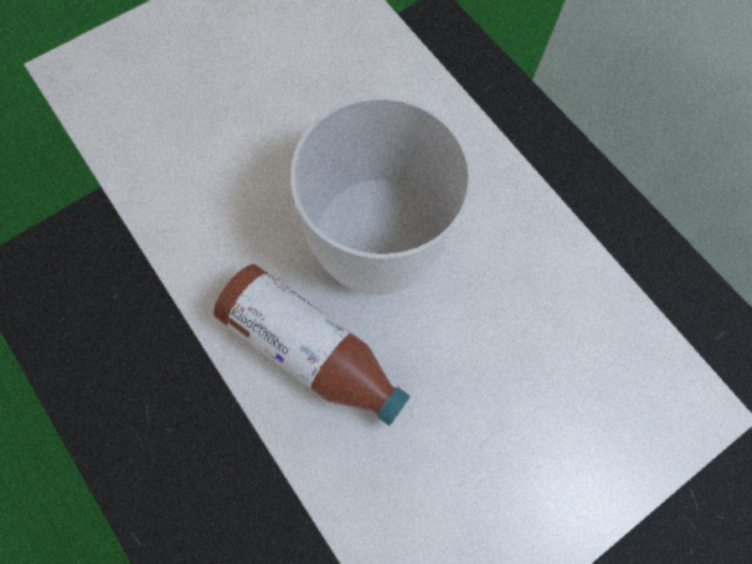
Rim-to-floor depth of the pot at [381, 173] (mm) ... 115
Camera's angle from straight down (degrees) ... 19
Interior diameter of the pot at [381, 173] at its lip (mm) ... 131
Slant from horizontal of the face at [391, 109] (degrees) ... 89
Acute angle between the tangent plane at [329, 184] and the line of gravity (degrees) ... 9
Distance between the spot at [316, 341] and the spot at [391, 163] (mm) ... 187
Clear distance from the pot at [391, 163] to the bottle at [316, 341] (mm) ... 31
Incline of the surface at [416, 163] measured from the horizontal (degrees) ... 84
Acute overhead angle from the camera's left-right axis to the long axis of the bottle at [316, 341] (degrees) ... 36
